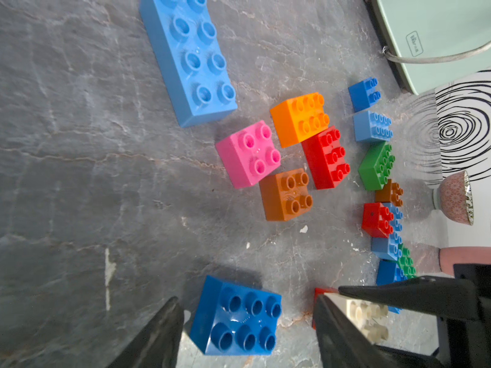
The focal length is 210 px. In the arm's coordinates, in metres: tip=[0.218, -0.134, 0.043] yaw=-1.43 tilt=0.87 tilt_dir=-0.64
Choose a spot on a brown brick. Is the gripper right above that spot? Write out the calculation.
Brown brick: at (284, 194)
Spot straight below the gripper: (226, 291)
Offset right in the picture ≈ 0.048 m
Offset up in the picture ≈ 0.050 m
Picture right, in the arm's axes = (cos(yaw), sin(yaw)) = (cos(-1.43), sin(-1.43)) = (0.140, -0.990)
Picture up, in the arm's axes = (-sin(yaw), cos(yaw)) = (0.990, 0.140)
Move = offset right × picture right + offset up × picture up = 0.048 × (0.140, -0.990) + 0.050 × (0.990, 0.140) = (0.056, -0.041) m
New position = tip + move = (0.218, -0.134) + (0.056, -0.041) = (0.274, -0.175) m
Length of the move = √(0.056² + (-0.041)²) = 0.069 m
Lined up (within 0.02 m)? 0.069 ≥ 0.02, so no
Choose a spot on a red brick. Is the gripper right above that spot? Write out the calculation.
Red brick: at (326, 157)
Spot straight below the gripper: (226, 291)
Offset right in the picture ≈ 0.107 m
Offset up in the picture ≈ 0.083 m
Picture right, in the arm's axes = (cos(yaw), sin(yaw)) = (cos(-1.43), sin(-1.43)) = (0.140, -0.990)
Picture up, in the arm's axes = (-sin(yaw), cos(yaw)) = (0.990, 0.140)
Move = offset right × picture right + offset up × picture up = 0.107 × (0.140, -0.990) + 0.083 × (0.990, 0.140) = (0.097, -0.094) m
New position = tip + move = (0.218, -0.134) + (0.097, -0.094) = (0.315, -0.228) m
Length of the move = √(0.097² + (-0.094)²) = 0.135 m
Lined up (within 0.02 m)? 0.135 ≥ 0.02, so no
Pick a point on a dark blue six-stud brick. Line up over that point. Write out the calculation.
Dark blue six-stud brick: at (237, 316)
Spot straight below the gripper: (226, 291)
Offset right in the picture ≈ 0.006 m
Offset up in the picture ≈ -0.013 m
Picture right, in the arm's axes = (cos(yaw), sin(yaw)) = (cos(-1.43), sin(-1.43)) = (0.140, -0.990)
Picture up, in the arm's axes = (-sin(yaw), cos(yaw)) = (0.990, 0.140)
Move = offset right × picture right + offset up × picture up = 0.006 × (0.140, -0.990) + (-0.013) × (0.990, 0.140) = (-0.012, -0.008) m
New position = tip + move = (0.218, -0.134) + (-0.012, -0.008) = (0.206, -0.142) m
Length of the move = √((-0.012)² + (-0.008)²) = 0.014 m
Lined up before moving (within 0.02 m)? 0.014 < 0.02, so yes
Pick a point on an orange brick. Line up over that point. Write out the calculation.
Orange brick: at (299, 118)
Spot straight below the gripper: (226, 291)
Offset right in the picture ≈ 0.069 m
Offset up in the picture ≈ 0.107 m
Picture right, in the arm's axes = (cos(yaw), sin(yaw)) = (cos(-1.43), sin(-1.43)) = (0.140, -0.990)
Picture up, in the arm's axes = (-sin(yaw), cos(yaw)) = (0.990, 0.140)
Move = offset right × picture right + offset up × picture up = 0.069 × (0.140, -0.990) + 0.107 × (0.990, 0.140) = (0.116, -0.053) m
New position = tip + move = (0.218, -0.134) + (0.116, -0.053) = (0.334, -0.187) m
Length of the move = √(0.116² + (-0.053)²) = 0.128 m
Lined up before moving (within 0.02 m)? 0.128 ≥ 0.02, so no
